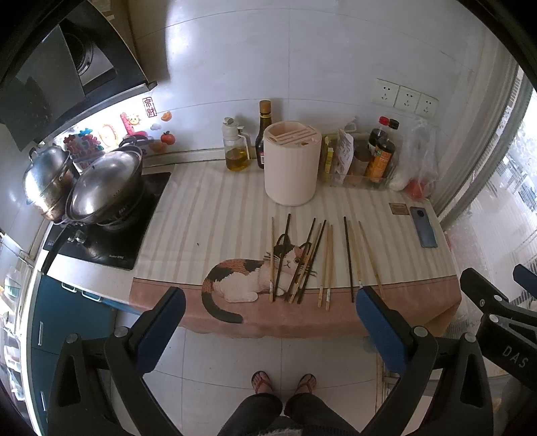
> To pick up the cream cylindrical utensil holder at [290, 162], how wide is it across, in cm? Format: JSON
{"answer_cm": 14.1}
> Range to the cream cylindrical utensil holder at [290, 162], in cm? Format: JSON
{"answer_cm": 45.1}
